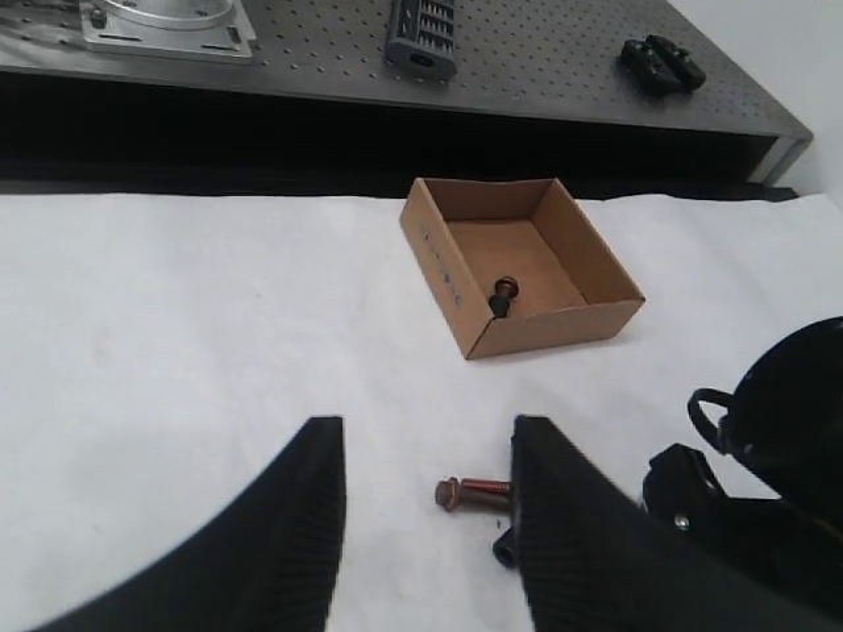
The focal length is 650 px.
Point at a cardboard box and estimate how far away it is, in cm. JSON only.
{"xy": [440, 270], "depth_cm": 50.1}
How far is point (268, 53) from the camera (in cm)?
56.5
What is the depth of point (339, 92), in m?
0.561
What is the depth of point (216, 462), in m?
0.369
